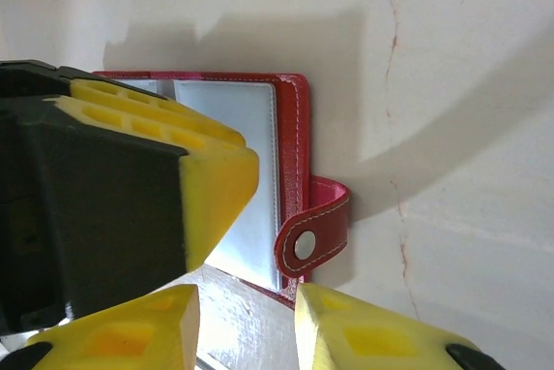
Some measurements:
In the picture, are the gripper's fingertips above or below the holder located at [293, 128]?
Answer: Below.
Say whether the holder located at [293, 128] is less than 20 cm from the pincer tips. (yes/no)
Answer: Yes.
